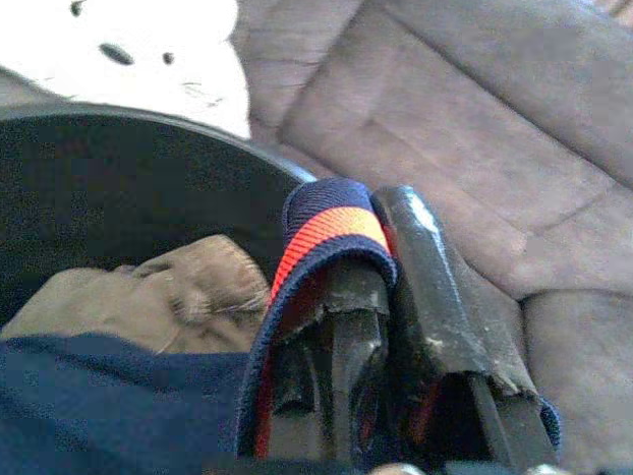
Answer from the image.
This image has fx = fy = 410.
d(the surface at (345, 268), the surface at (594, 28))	912 mm.
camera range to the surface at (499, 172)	807 mm.
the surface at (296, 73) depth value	838 mm.
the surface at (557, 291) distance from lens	872 mm.
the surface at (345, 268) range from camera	61 mm.
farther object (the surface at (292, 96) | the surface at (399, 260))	The surface at (292, 96).
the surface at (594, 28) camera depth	731 mm.
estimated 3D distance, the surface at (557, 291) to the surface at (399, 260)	956 mm.
